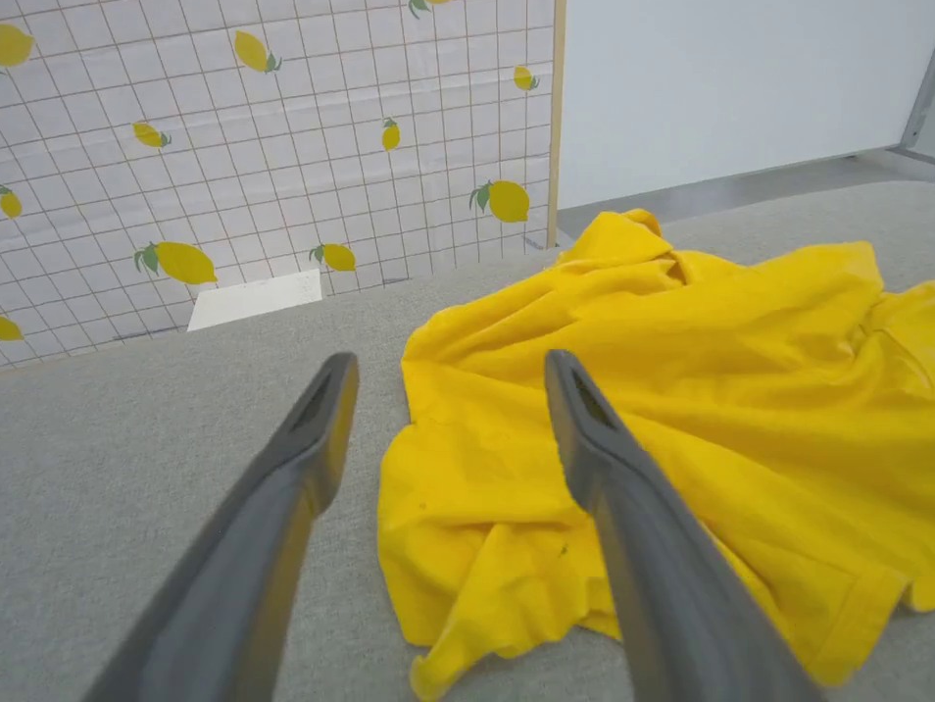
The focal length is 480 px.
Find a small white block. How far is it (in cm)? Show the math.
Pixel: (254, 299)
Opposite edges: (192, 312), (320, 281)
Size in pixels = √((320 - 192)² + (312 - 281)²) = 132 px
Actual size ≈ 21.9 cm
Distance from the camera = focal length × actual size / size in pixels = 480 × 21.9 / 132 = 79.6 cm
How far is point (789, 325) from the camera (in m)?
0.234
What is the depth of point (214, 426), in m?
0.268
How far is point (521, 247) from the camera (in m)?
0.950
